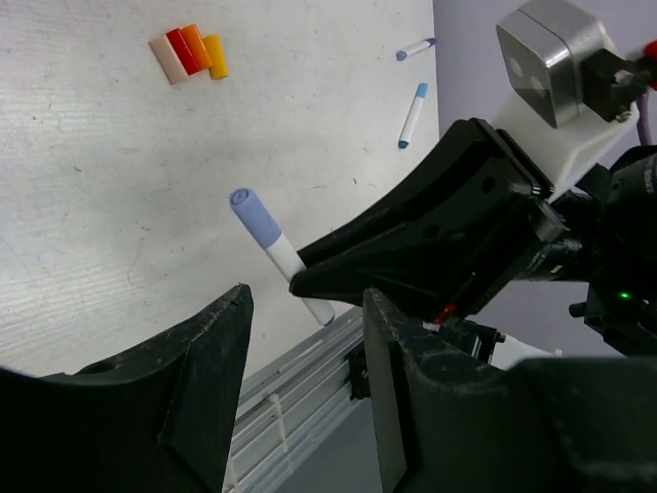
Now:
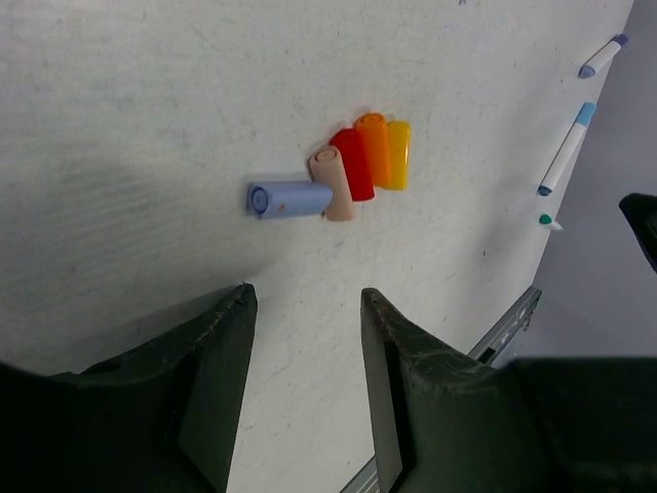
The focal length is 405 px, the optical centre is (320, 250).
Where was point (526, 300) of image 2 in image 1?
hidden
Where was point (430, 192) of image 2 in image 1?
[266, 101]
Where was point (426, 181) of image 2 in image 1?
[258, 91]
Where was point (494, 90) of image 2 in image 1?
[302, 44]
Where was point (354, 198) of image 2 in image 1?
[187, 72]
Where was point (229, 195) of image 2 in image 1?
[99, 45]
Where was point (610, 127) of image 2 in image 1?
[459, 108]
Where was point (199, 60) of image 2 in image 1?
out of view
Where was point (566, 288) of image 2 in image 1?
hidden
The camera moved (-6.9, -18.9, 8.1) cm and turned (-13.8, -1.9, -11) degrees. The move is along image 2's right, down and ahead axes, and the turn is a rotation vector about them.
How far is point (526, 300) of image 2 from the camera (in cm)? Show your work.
Same point in image 1: hidden, so can't triangulate
Depth ≈ 66.4 cm
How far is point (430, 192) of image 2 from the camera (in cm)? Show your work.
Same point in image 1: (266, 101)
Lens distortion: small
With the camera's turn undone = (266, 101) rotated by (13.8, 1.9, 11) degrees = (317, -30)
Parallax in y = -30 - 192 = -222 px
Pixels from centre = -30 - 250 = -280 px
Depth = (focal length · move down - pixels from centre · move ahead) / parallax = (405 · (-18.9) - (-280) · 8.1) / (-222) = (-7654.5 - (-2268)) / (-222) = -5386.5 / (-222) = 24.3 cm
